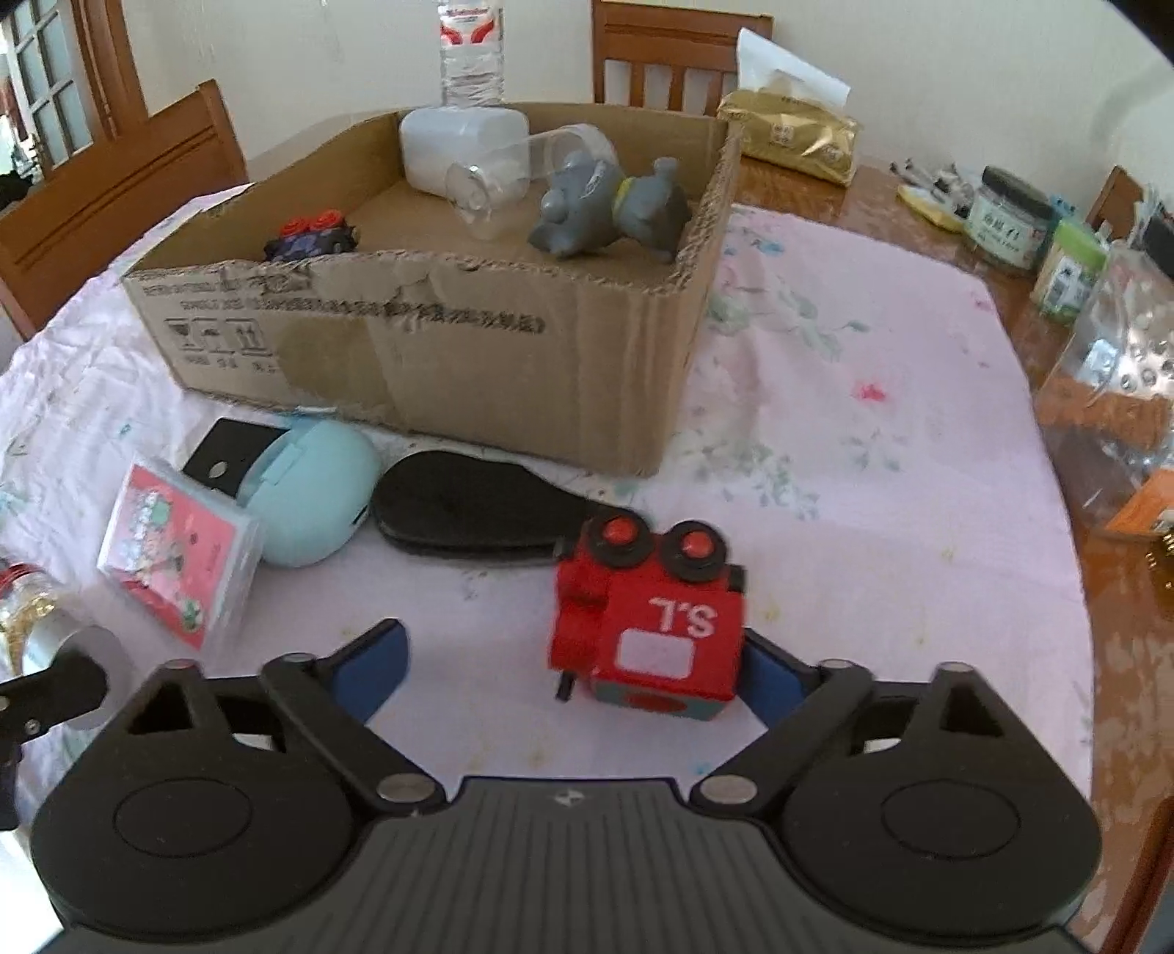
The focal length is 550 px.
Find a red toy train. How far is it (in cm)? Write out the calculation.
Position in the image: (650, 607)
Edge pixels: (558, 599), (742, 626)
Size in pixels = √((742 - 558)² + (626 - 599)²) = 186 px
True size ≈ 4.8 cm
Depth = focal length × true size / size in pixels = 550 × 4.8 / 186 = 14.2 cm
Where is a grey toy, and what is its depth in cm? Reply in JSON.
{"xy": [593, 203], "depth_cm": 22.0}
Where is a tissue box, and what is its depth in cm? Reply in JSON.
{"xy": [792, 133], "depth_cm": 37.1}
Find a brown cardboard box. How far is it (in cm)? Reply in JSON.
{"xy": [434, 329], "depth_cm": 15.5}
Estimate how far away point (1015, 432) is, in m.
0.205
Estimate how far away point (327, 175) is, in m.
0.281
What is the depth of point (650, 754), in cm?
13.6
